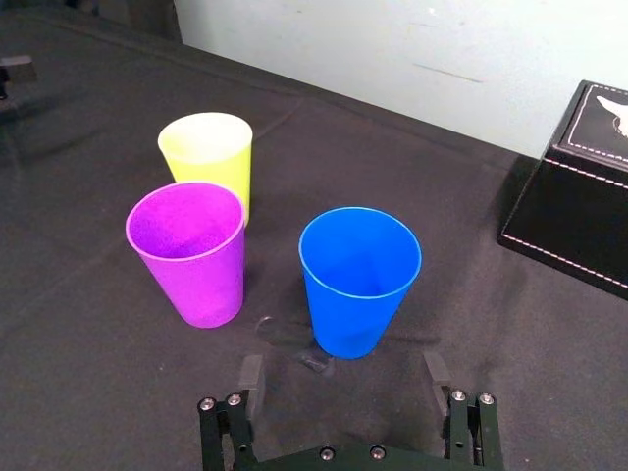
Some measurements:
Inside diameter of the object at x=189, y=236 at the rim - 6 centimetres
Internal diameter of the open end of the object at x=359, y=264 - 6 centimetres
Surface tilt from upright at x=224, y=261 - 8°
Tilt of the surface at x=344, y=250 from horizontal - 84°
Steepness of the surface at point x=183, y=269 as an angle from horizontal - 83°
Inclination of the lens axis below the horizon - 46°
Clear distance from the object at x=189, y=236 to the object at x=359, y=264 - 3 centimetres
